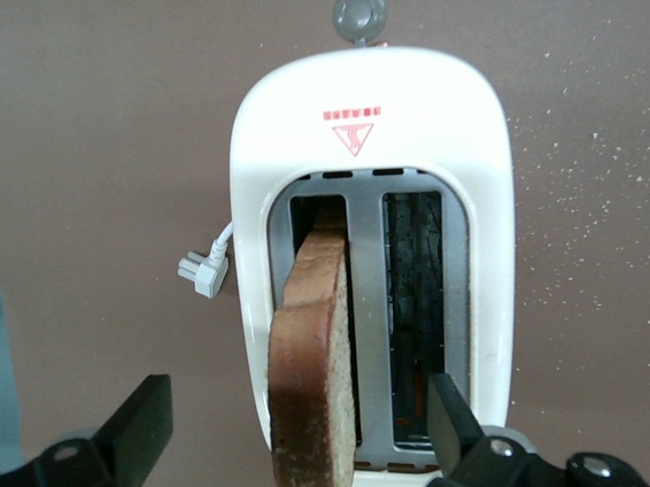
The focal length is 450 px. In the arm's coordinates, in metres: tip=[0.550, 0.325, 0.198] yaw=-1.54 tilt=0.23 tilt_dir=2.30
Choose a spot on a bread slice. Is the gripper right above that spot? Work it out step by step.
Bread slice: at (310, 392)
Where the gripper would land: (300, 384)
Error right in the image ≈ 0.009 m
Error up in the image ≈ 0.015 m
Image right, in the arm's axes = (cos(yaw), sin(yaw)) = (cos(-1.54), sin(-1.54)) = (0.031, -1.000)
Image up, in the arm's axes = (-sin(yaw), cos(yaw)) = (1.000, 0.031)
Move = error right * image right + error up * image up = 0.009 * (0.031, -1.000) + 0.015 * (1.000, 0.031) = (0.015, -0.009) m
Goal = tip + move = (0.550, 0.325) + (0.015, -0.009) = (0.565, 0.316) m
Length of the move = sqrt(0.015^2 + (-0.009)^2) = 0.017 m
Lined up (within 0.02 m)? 0.017 < 0.02, so yes
